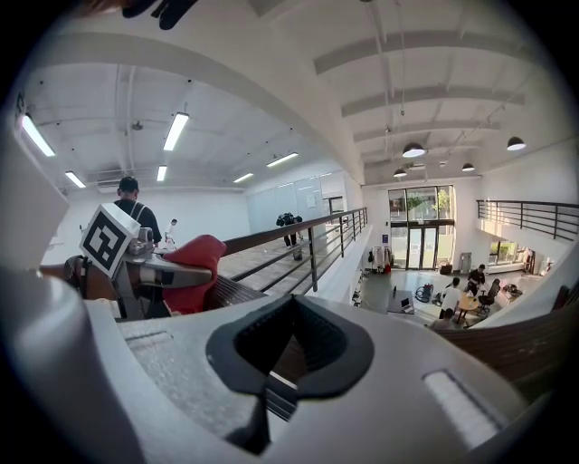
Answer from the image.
Q: Say the depth of the point at [305, 159]. Report lengths in feet.
A: 15.8
Q: What depth would a depth sensor at the camera report for the point at [225, 212], in feet?
A: 20.1
Q: Checking: how far is the point at [259, 115] from my camera right now, in feet?
A: 9.0
Q: What's the distance from my viewpoint to the point at [242, 113], in feet?
A: 8.4
Q: If I'm looking through this camera, how far away is the point at [374, 207], in feet?
A: 20.4
